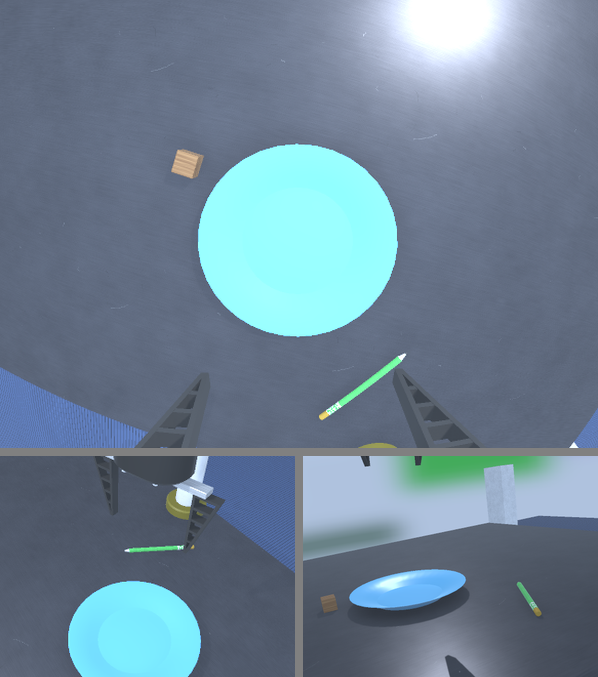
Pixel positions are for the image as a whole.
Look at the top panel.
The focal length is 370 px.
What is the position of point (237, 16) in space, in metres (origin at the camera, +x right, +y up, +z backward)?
(-0.059, 0.209, -0.330)

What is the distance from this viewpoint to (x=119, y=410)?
17.20 inches

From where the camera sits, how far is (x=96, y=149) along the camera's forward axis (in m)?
0.36

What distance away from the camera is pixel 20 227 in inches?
14.83

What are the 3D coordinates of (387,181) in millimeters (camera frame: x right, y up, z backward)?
(91, 43, -368)

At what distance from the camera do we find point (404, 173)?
0.37 m

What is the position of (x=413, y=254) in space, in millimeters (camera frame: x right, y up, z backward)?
(124, -32, -385)

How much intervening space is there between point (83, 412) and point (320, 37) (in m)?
1.67

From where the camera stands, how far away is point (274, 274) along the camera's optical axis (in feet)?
1.26

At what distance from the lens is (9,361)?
1.392 ft

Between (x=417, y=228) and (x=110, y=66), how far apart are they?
14.65 inches

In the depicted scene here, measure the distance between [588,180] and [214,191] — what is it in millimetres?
448

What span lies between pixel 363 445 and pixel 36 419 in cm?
174.3

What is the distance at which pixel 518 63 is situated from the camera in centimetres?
33.8

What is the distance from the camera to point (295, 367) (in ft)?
1.36

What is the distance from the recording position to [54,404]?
127.5cm

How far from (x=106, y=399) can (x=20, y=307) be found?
0.18 m
